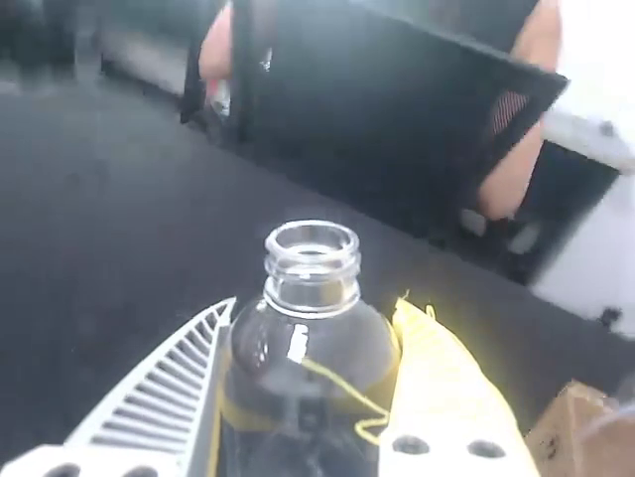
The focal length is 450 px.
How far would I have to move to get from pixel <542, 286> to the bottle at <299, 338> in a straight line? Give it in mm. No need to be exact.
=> Approximately 1652 millimetres.
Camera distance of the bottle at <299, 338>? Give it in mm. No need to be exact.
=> The depth is 101 millimetres.
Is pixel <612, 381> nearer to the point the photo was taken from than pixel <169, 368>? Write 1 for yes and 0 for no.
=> 0
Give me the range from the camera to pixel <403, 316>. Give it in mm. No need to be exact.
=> Its depth is about 121 millimetres.
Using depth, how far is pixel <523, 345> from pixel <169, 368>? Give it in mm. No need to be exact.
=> Roughly 327 millimetres in a straight line.
